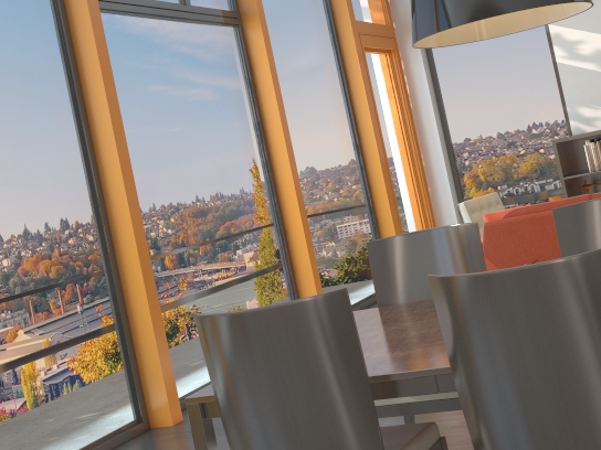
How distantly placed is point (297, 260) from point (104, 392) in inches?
100

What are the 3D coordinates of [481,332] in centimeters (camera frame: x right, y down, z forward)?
(42, 25, 230)

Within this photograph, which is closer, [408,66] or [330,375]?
[330,375]

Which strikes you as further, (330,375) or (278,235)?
(278,235)

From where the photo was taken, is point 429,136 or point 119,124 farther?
point 429,136

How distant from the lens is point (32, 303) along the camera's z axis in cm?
539

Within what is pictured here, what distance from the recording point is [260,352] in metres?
2.54

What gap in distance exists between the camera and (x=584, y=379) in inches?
88.1

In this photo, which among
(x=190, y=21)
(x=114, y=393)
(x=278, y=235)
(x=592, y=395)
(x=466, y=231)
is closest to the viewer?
(x=592, y=395)

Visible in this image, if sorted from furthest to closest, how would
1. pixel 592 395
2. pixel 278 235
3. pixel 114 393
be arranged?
1. pixel 278 235
2. pixel 114 393
3. pixel 592 395

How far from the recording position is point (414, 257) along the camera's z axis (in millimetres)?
3983

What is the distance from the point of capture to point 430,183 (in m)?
10.8

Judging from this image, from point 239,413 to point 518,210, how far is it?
348 cm

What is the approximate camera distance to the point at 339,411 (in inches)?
101

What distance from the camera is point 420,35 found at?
2.89 metres

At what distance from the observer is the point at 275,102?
790cm

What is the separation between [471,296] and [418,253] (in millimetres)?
1695

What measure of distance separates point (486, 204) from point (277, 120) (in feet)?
6.30

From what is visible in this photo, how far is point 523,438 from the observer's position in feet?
7.64

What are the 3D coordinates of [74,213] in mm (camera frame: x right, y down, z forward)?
(-1314, -72, 5802)

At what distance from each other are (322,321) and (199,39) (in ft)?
17.0

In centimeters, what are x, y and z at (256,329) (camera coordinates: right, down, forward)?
(-11, 26, 253)

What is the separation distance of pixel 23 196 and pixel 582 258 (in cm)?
391
